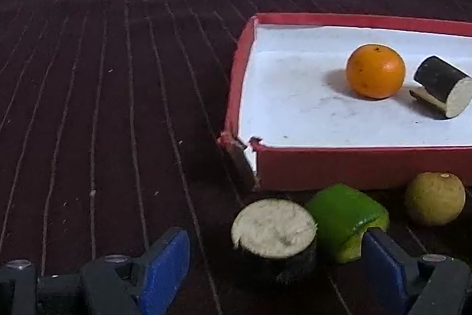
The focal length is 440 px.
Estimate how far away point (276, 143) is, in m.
0.265
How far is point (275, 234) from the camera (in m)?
0.167
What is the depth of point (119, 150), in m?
0.257
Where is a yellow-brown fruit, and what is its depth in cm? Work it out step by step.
Pixel: (435, 198)
Endpoints: (435, 172), (435, 226)
Size in pixels = 226 - 172 = 54 px
Real size ≈ 2.6 cm
Depth = focal length · real size / size in pixels = 440 · 2.6 / 54 = 21.2 cm
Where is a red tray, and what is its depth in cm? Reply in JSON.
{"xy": [457, 160], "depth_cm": 21.4}
